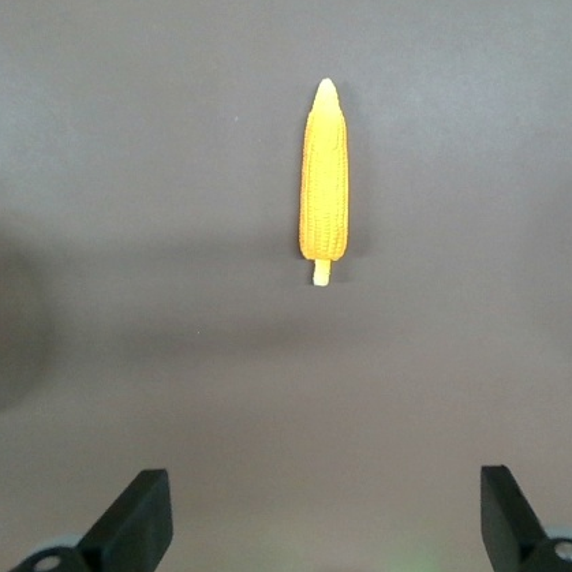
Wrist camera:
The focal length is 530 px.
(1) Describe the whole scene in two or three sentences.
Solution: A yellow corn cob lies on a plain grey surface, with its narrow tip pointing toward the top of the photo. Two black gripper fingers show at the bottom corners, and soft shadows fall across the surface.
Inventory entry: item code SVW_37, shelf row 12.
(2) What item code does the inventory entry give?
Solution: The item code is SVW_37.
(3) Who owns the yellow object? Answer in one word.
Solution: Unknown
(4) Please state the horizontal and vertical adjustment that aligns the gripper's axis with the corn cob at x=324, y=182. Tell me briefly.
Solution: The offset is 0.9 inches left and 4.6 inches up.
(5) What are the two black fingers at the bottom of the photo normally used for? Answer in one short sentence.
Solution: They are used to grip and pick things up.
